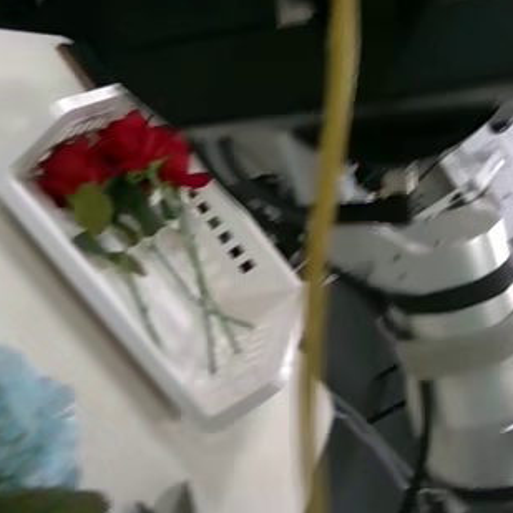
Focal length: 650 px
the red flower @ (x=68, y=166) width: 45 millimeters.
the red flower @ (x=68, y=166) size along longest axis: 70 millimeters.
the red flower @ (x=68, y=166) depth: 693 millimeters.
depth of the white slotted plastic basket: 889 millimeters.
